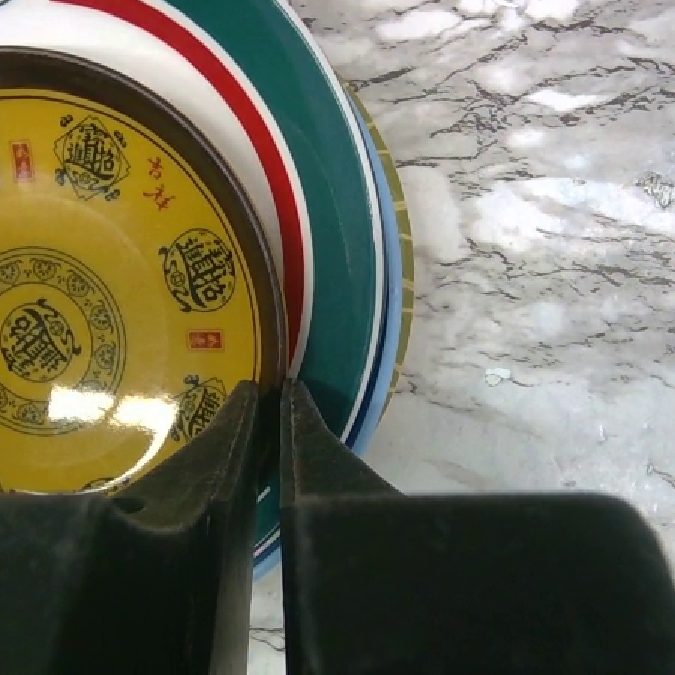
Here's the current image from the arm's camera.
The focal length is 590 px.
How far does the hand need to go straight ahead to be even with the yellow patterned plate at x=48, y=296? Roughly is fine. roughly 3 cm
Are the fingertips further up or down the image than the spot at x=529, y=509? up
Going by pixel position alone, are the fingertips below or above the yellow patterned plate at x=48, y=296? below
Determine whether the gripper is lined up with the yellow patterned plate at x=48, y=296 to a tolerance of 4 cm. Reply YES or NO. NO
